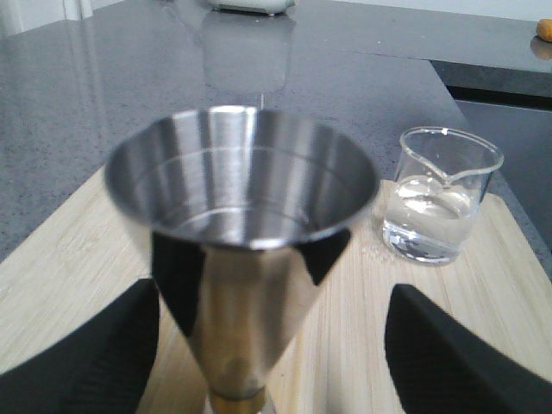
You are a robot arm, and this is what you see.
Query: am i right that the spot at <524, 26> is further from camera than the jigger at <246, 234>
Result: Yes
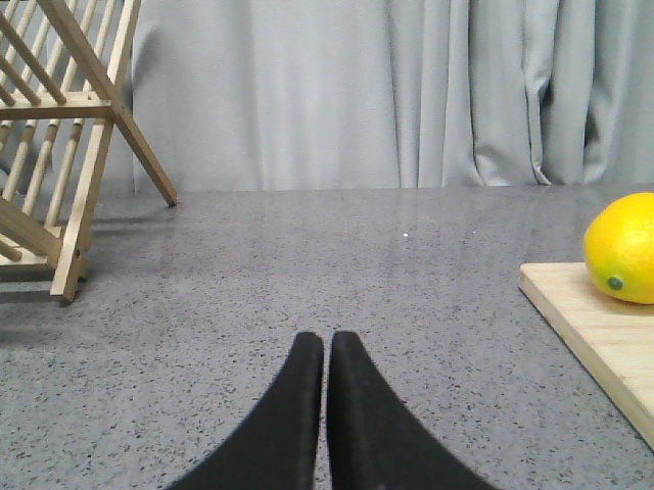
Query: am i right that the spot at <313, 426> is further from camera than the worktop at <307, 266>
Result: No
